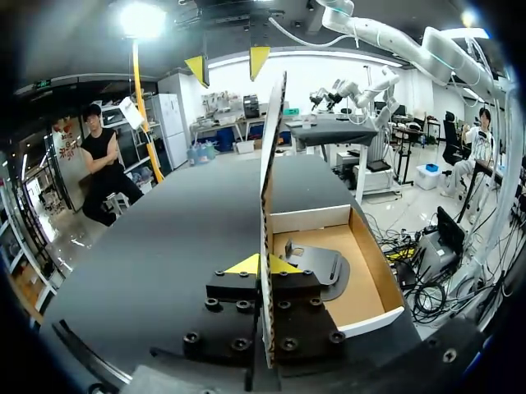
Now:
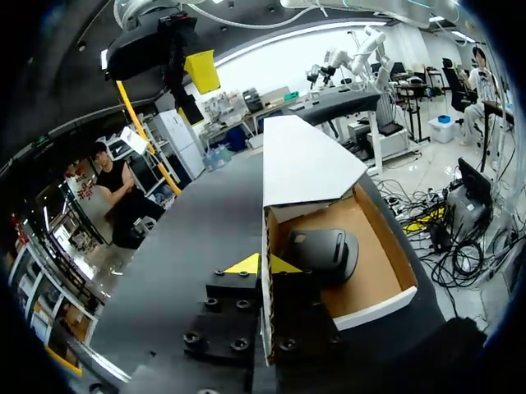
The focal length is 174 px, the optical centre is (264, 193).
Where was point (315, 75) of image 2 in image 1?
[319, 98]
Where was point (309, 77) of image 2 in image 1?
[312, 98]
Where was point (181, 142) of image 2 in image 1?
[171, 128]
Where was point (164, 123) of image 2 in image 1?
[161, 105]
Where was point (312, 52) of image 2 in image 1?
[322, 75]
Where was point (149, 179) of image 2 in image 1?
[132, 156]
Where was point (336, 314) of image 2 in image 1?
hidden
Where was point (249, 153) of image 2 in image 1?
[235, 157]
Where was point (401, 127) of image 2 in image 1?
[388, 167]
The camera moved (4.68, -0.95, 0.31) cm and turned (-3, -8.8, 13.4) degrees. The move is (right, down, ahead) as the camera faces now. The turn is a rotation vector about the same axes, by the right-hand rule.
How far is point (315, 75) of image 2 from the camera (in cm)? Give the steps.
Same point in image 1: (319, 98)
Lens distortion: too large to triangulate
Depth by eye ≈ 164.5 cm
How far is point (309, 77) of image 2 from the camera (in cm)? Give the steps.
Same point in image 1: (312, 98)
Lens distortion: too large to triangulate
Depth by eye ≈ 167.3 cm
